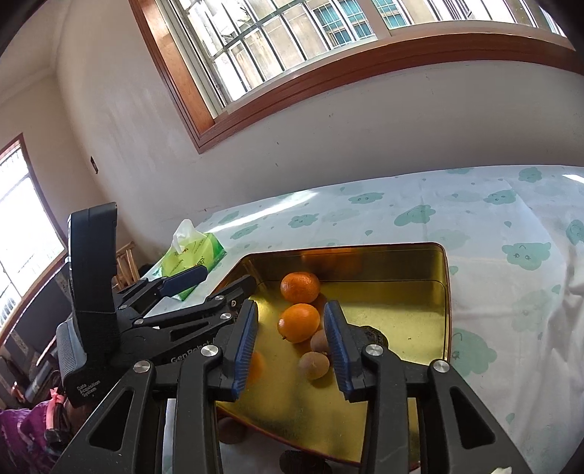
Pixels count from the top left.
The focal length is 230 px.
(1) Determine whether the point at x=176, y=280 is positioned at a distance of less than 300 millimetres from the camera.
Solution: yes
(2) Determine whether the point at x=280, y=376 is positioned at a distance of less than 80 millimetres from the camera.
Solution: no
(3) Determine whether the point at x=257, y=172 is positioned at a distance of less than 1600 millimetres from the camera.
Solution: yes
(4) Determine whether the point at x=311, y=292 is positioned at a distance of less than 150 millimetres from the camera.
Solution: no
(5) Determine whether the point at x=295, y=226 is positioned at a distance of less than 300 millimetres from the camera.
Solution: no
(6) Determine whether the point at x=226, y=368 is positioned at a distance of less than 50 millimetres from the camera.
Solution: no
